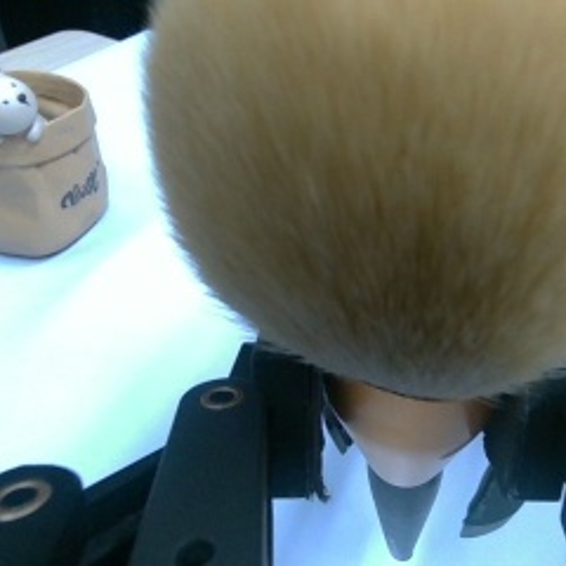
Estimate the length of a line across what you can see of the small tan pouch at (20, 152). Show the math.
True span ~ 10.0 cm
Edge pixels: (4, 71), (41, 256)
Apparent span = sqrt((41 - 4)**2 + (256 - 71)**2) = 189 px
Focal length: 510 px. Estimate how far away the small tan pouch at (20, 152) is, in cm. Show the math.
Depth = focal length * true span / apparent span = 510 * 10.0 / 189 = 27.0 cm
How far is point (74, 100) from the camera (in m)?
0.299
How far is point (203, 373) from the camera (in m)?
0.262
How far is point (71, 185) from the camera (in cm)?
28.7
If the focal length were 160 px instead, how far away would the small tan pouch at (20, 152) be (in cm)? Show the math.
Depth = focal length * true span / apparent span = 160 * 10.0 / 189 = 8.5 cm
